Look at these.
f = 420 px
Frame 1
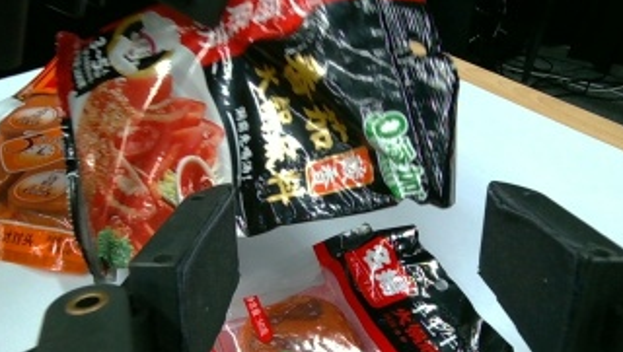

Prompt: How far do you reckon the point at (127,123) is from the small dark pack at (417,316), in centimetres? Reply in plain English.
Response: 18.6 cm or so.

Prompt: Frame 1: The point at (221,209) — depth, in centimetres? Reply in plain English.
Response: Somewhere near 9.0 cm.

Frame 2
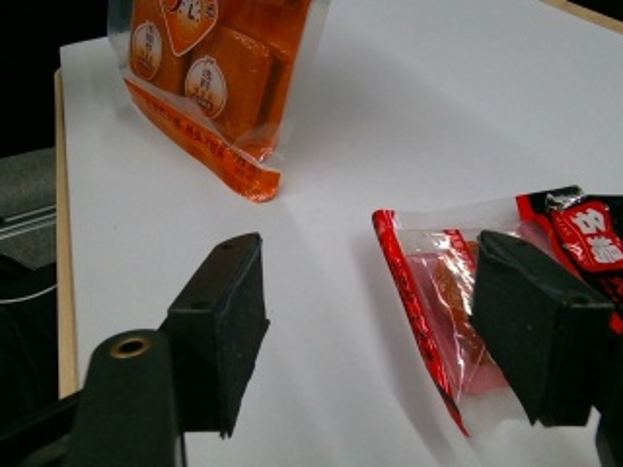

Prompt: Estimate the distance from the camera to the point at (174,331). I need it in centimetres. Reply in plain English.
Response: Roughly 7.0 cm.

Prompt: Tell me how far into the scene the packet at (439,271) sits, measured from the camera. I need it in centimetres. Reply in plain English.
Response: It's about 19.6 cm away.

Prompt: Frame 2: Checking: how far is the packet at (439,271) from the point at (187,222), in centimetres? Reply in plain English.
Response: Approximately 15.1 cm.

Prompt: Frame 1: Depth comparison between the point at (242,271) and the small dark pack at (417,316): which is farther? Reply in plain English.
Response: The point at (242,271) sits farther back.

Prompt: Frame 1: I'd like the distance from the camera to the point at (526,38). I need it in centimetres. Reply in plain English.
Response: Its depth is about 185.8 cm.

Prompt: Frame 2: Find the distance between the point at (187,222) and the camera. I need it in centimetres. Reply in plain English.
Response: 26.0 cm, roughly.

